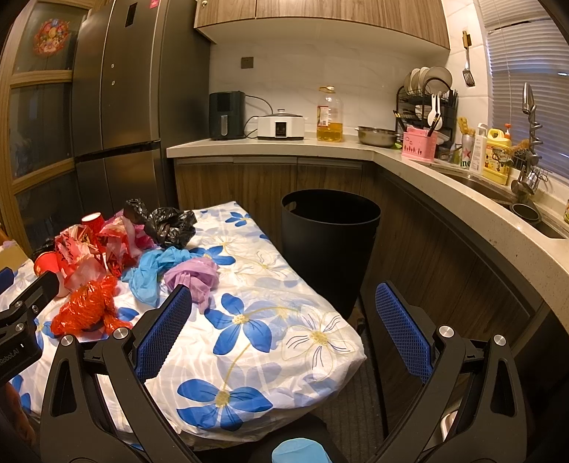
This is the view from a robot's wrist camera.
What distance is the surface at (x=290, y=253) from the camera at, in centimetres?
About 46.4 centimetres.
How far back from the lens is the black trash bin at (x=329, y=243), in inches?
15.7 inches from the camera.
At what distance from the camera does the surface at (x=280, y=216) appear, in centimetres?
Depth: 106.2 centimetres.
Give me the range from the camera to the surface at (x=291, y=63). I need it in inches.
The camera is 46.2 inches from the surface at (x=291, y=63).
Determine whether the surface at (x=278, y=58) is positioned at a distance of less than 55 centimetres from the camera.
no
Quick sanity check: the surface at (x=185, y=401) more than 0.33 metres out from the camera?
no
